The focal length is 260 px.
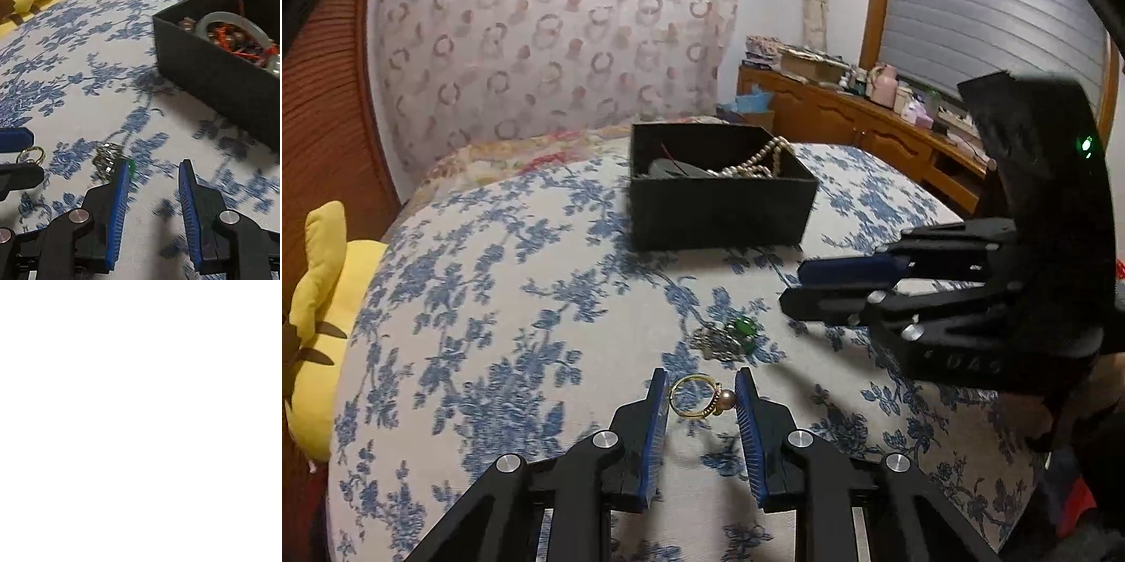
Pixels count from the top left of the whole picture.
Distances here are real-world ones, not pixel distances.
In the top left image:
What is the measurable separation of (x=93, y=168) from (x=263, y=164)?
11.2 cm

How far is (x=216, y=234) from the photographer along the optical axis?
0.077m

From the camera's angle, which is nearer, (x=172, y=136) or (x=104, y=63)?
(x=172, y=136)

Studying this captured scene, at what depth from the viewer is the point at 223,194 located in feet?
0.480

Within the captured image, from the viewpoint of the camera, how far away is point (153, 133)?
0.595 ft

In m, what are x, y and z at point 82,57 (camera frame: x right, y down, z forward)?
(-0.060, -0.084, 0.250)

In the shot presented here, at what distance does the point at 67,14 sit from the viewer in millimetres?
326

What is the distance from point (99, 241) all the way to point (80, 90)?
0.167m

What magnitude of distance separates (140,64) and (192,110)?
0.074 meters

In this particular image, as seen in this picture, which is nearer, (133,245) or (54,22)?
(133,245)

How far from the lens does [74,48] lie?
10.37 inches

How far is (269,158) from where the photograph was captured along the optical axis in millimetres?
155

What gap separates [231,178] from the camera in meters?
0.151

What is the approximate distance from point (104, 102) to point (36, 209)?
0.328 ft

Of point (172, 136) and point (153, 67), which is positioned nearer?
point (172, 136)

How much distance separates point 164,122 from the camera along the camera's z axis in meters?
0.186

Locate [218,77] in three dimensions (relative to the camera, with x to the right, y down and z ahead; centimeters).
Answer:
(5.1, -3.9, 15.7)

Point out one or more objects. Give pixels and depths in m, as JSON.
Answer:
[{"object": "black jewelry box", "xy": [243, 77], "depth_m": 0.138}]
